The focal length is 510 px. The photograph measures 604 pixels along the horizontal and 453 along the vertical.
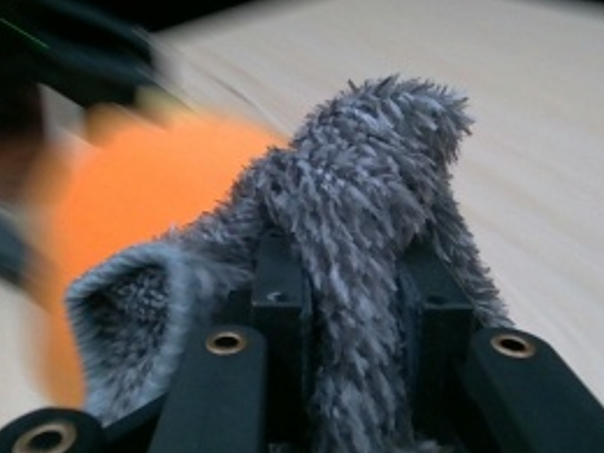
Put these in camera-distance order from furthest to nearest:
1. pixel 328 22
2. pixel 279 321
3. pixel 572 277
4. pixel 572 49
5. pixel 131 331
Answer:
pixel 328 22 → pixel 572 49 → pixel 572 277 → pixel 131 331 → pixel 279 321

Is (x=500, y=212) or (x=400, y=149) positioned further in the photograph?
(x=500, y=212)

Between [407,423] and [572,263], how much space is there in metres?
0.20

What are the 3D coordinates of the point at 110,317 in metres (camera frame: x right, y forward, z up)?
(-0.037, 0.096, -0.017)

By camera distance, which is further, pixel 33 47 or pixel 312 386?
pixel 33 47

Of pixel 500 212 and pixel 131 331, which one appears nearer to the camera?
pixel 131 331

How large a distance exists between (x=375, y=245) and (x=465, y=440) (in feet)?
0.10

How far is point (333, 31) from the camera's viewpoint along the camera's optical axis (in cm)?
52.1

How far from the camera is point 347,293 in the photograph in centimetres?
7.8

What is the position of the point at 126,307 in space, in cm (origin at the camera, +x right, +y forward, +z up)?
(-3.4, 9.6, -1.6)

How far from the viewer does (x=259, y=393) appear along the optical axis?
2.33 inches

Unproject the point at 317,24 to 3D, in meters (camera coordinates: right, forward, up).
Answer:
(0.016, 0.543, 0.218)

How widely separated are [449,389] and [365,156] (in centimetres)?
4.0

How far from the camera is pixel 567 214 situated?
267 millimetres

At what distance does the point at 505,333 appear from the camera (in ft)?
0.24

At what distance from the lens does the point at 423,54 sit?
1.473ft

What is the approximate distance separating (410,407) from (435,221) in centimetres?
3.4

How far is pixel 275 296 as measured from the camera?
0.07 m

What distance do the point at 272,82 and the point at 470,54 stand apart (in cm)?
17.2

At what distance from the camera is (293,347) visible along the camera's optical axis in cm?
7.3

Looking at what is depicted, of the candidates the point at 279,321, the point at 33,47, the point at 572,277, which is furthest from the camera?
the point at 572,277

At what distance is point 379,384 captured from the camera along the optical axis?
7.5 cm

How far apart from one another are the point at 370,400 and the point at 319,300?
17 millimetres
